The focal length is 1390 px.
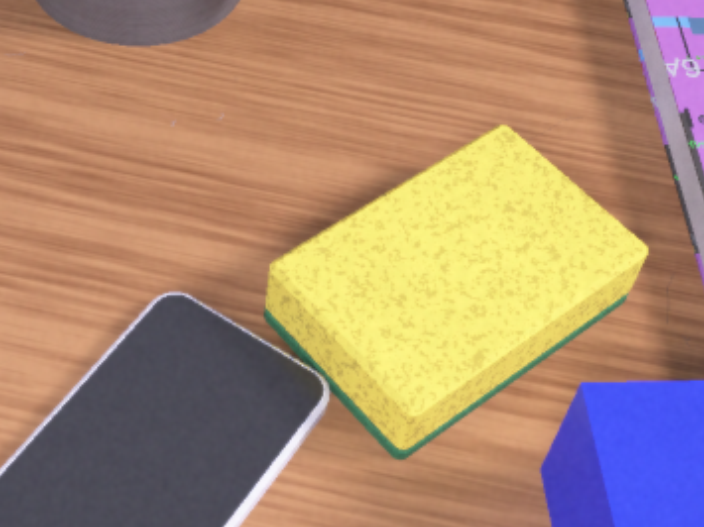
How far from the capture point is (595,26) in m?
0.574

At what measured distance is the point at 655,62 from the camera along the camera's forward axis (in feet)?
1.810

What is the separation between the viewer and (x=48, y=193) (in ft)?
1.606

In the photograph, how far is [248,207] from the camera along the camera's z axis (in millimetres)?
496

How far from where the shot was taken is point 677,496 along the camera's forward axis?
0.387m

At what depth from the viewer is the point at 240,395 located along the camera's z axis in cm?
44.0

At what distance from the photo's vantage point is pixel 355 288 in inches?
17.43

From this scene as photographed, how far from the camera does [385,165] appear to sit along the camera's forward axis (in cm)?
51.6

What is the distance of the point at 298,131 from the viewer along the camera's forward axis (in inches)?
20.51
